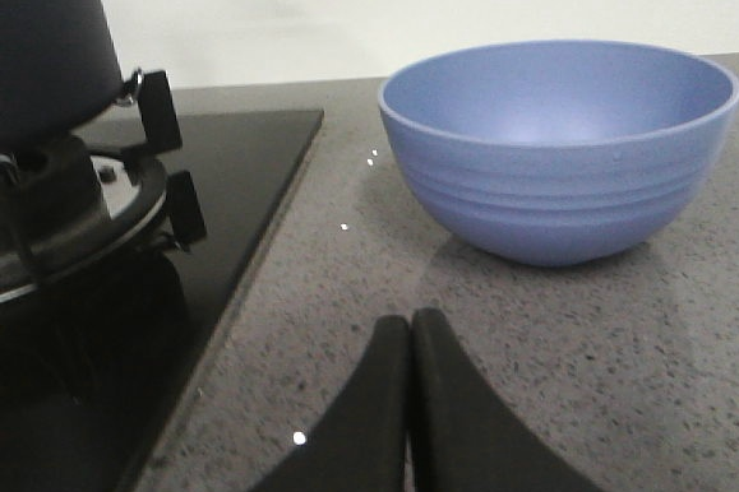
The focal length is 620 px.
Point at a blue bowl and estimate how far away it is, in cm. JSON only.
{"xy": [562, 145], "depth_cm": 20.5}
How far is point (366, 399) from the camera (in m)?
0.083
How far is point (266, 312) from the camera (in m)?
0.260
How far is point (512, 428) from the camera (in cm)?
7.5
